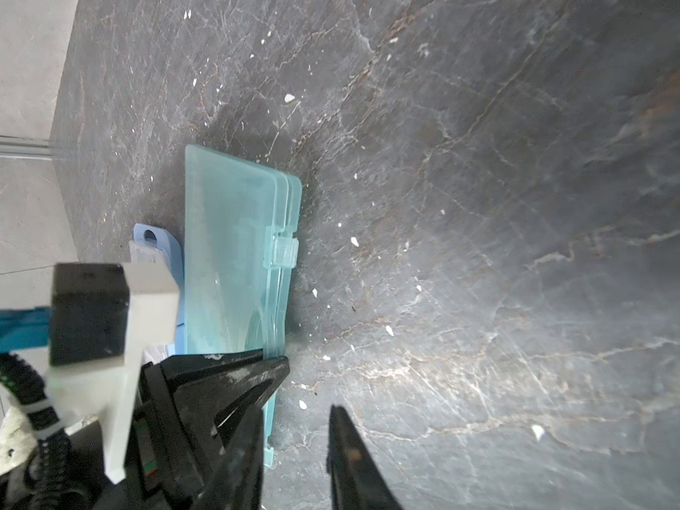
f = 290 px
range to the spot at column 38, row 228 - 596mm
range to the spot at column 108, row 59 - 342mm
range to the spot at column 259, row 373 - 187mm
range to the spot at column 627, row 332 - 132mm
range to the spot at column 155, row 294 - 106mm
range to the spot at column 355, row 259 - 191mm
